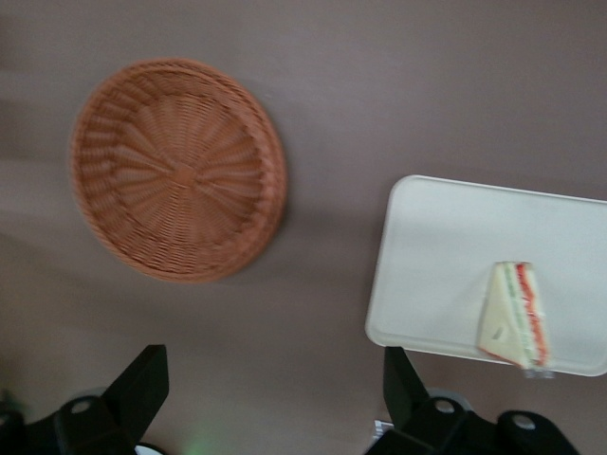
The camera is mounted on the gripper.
The length of the sandwich @ (517, 313) is what (centimetres)? Leave out the unit. -> 14
Work out how far the round reddish-brown basket @ (180, 171) is from the camera's viewpoint. [centimetres] Leave out the unit. -> 52
